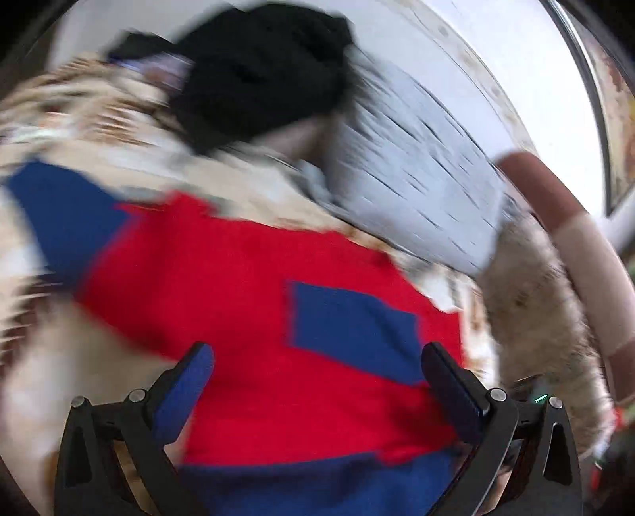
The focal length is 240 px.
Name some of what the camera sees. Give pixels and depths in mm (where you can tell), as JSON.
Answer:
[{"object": "red garment", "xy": [238, 286], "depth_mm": 210}, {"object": "pillow", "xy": [417, 175], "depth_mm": 379}, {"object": "black clothing", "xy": [262, 72], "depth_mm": 287}, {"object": "fluffy cream sleeve", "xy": [536, 310]}]

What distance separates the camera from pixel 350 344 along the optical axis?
256mm

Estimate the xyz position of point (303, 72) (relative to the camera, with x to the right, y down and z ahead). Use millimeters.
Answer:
(-23, -346, 315)

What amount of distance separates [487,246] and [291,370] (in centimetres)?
65.9

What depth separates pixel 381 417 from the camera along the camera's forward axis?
22.9 centimetres

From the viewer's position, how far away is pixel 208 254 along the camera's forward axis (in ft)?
0.666

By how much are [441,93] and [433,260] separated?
0.566 metres

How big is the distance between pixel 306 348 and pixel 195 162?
269mm

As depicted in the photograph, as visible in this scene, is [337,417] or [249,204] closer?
[337,417]

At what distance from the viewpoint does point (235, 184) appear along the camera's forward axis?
0.291m

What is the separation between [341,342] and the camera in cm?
25.0

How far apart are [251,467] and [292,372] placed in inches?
3.62

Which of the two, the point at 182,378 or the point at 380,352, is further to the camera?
the point at 380,352

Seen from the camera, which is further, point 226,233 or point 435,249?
point 435,249

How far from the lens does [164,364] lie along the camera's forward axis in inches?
5.71

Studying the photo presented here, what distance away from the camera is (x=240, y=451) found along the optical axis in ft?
0.446

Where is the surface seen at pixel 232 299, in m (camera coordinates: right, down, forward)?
(-0.072, 0.022, 0.200)

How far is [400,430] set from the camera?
0.231m
